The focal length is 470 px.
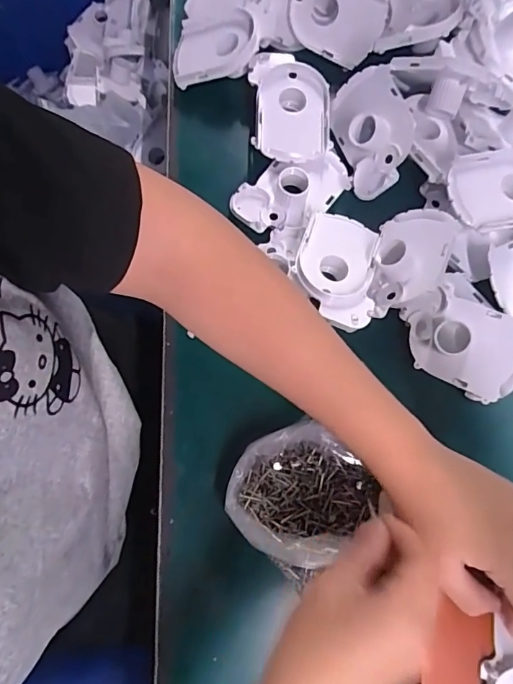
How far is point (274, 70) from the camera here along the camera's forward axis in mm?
423

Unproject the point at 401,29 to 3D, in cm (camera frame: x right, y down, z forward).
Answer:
(13.3, -28.6, 43.0)

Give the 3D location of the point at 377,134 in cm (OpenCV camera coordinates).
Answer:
(10.3, -17.8, 40.2)

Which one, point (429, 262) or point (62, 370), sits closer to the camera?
point (62, 370)

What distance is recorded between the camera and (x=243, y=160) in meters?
0.449

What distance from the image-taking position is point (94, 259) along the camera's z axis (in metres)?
0.259

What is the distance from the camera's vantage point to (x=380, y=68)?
0.400m

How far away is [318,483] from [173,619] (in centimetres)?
14.7

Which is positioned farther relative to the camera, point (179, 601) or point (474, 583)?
point (179, 601)

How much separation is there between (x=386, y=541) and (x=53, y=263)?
0.243m

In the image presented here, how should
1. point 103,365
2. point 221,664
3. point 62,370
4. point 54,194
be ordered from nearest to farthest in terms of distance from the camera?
point 54,194
point 62,370
point 221,664
point 103,365

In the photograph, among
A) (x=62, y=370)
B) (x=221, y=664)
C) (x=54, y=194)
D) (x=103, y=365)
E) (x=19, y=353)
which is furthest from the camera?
(x=103, y=365)

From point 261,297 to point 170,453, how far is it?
0.155m

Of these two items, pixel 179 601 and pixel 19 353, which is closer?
pixel 19 353

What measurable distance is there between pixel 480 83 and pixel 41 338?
1.274 feet

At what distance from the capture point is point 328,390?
0.968ft

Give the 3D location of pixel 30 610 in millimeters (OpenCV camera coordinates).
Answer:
(-124, 147, 257)

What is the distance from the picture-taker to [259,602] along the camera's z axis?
34.7 cm

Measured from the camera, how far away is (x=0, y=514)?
0.263 m

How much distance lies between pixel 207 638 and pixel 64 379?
216 millimetres

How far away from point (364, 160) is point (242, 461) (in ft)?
0.912

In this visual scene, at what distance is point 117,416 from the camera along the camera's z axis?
0.447m

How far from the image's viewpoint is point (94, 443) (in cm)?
34.1
